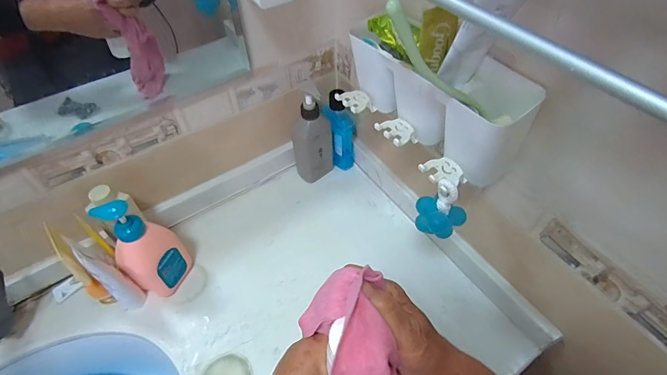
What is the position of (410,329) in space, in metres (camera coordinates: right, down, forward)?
(0.061, 0.113, 0.295)

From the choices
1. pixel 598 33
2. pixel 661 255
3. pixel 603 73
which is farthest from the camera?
pixel 661 255

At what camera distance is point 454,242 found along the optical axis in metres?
0.61

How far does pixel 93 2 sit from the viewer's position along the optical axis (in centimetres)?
72.9

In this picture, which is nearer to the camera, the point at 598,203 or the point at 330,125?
the point at 598,203

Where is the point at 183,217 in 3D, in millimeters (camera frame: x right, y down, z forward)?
(-275, 55, 679)

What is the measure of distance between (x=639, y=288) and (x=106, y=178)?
2.293 ft

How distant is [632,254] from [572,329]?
176 millimetres

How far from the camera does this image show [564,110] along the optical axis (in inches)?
14.24

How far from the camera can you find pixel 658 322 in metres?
0.38

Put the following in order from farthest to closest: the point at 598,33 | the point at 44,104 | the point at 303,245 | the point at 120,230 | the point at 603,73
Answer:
1. the point at 44,104
2. the point at 303,245
3. the point at 120,230
4. the point at 598,33
5. the point at 603,73

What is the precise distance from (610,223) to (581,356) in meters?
0.23

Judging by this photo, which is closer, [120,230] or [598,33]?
[598,33]

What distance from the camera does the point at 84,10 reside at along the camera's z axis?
2.417 ft

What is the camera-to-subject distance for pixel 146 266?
0.54m

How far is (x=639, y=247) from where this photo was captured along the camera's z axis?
1.206ft

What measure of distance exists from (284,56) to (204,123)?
0.17 m

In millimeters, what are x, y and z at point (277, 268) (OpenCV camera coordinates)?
(-97, 141, 641)

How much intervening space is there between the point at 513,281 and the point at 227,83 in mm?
535

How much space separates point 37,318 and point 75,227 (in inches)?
6.86

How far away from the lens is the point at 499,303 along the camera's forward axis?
581 millimetres

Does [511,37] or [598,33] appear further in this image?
[598,33]

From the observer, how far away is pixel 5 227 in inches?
20.68
